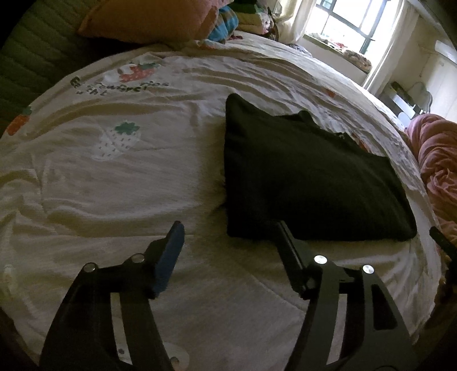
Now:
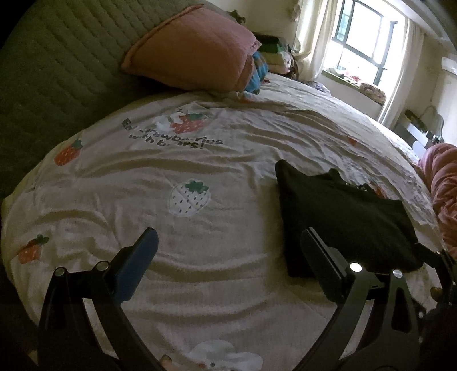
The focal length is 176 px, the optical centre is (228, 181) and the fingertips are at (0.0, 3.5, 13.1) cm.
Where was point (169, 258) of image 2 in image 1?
[78, 208]
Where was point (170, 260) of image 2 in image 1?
[78, 210]
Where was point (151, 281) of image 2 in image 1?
[59, 236]
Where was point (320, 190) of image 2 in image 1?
[285, 131]
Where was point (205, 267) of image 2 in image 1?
[109, 216]
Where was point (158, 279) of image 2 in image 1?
[65, 234]
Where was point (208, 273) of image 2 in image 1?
[112, 225]
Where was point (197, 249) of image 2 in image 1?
[109, 196]
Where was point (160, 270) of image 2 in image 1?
[67, 222]
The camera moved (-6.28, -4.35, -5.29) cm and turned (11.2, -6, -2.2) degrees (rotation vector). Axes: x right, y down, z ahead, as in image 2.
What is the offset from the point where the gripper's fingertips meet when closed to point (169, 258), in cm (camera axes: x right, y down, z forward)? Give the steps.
In image 1: (78, 208)
Lens distortion: too large to triangulate
Estimated depth ~ 18.0 cm
Right of the camera ~ -6.7 cm
Down from the camera ~ 8.8 cm
Offset = (right, down, depth) - fingertips = (-6.7, 8.8, 18.0) - (0.0, 3.5, 13.1) = (-6.7, 5.3, 4.9) cm
Would closing now pinch that exact spot? no
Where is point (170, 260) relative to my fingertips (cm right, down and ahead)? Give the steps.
In image 1: (78, 210)
Lens distortion: too large to triangulate
Estimated depth ~ 17.9 cm
Right of the camera ~ -6.6 cm
Down from the camera ~ 9.0 cm
Offset = (right, down, depth) - fingertips = (-6.6, 9.0, 17.9) - (0.0, 3.5, 13.1) = (-6.6, 5.5, 4.8) cm
Would closing now pinch that exact spot? no
